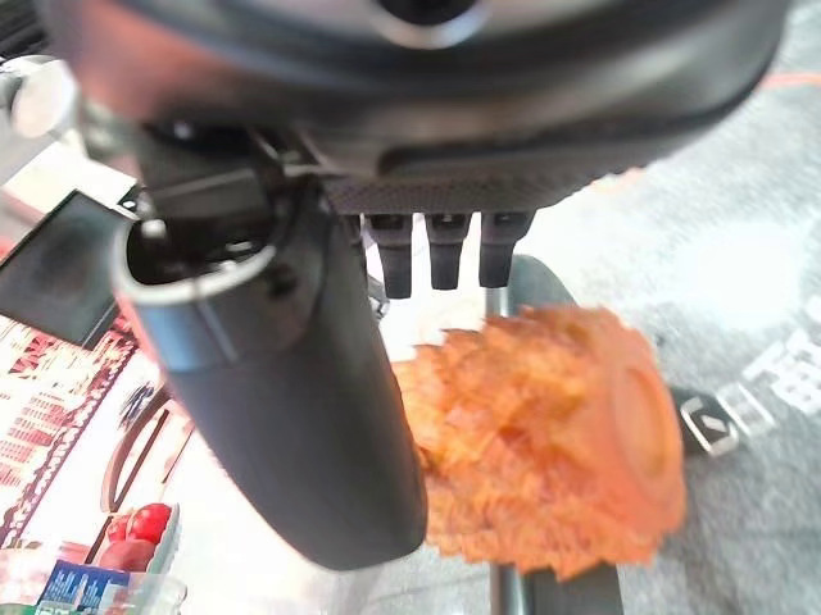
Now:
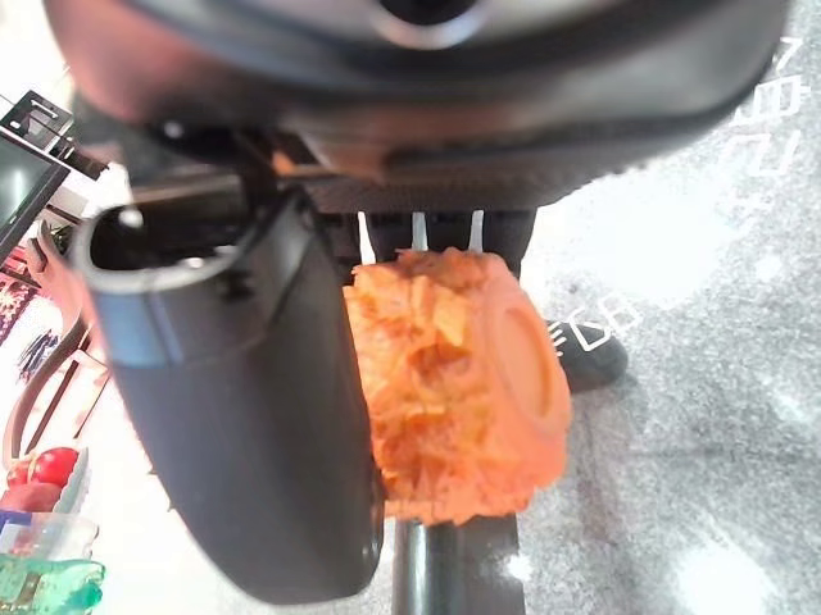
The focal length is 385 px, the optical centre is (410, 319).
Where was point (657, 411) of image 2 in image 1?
[776, 483]
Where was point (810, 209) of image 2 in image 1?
out of view
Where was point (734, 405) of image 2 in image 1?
out of view
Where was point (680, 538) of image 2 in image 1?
out of view
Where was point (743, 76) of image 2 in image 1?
on the gripper
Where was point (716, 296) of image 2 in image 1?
out of view
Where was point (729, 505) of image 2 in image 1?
out of view
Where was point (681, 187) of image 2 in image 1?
[776, 228]
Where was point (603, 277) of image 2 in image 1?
[694, 328]
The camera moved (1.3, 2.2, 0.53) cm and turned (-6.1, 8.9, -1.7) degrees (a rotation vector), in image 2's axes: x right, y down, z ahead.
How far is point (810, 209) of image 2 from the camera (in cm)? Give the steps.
In image 1: out of view, so can't triangulate
Depth: about 37.5 cm
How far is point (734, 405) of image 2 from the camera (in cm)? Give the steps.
In image 1: out of view, so can't triangulate
Depth: about 35.8 cm
